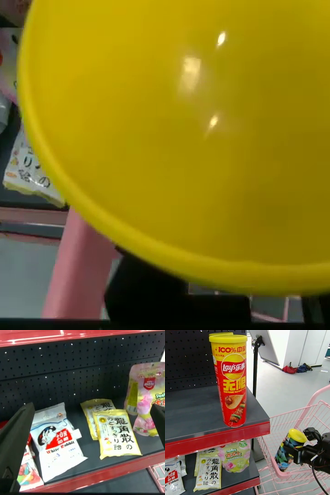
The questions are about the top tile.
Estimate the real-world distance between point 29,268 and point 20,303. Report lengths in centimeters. 12.6
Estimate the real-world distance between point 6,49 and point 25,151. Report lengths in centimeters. 21.7
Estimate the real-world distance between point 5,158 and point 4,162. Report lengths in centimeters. 0.8
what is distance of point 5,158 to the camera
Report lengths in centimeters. 54.9
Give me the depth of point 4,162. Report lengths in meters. 0.546
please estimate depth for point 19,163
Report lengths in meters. 0.490
